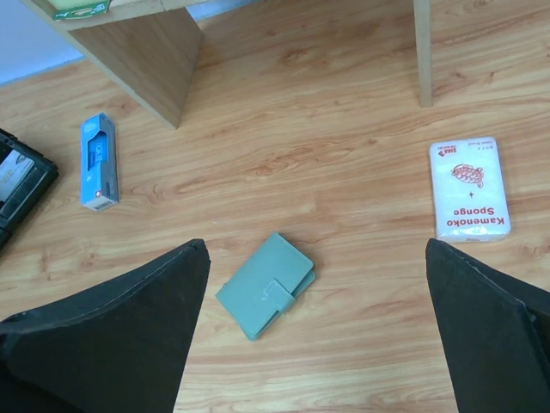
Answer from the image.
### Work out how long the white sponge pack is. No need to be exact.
4 in

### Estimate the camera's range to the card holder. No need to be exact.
16 in

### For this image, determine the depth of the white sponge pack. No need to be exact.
15 in

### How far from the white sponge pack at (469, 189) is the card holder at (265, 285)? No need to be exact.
10 in

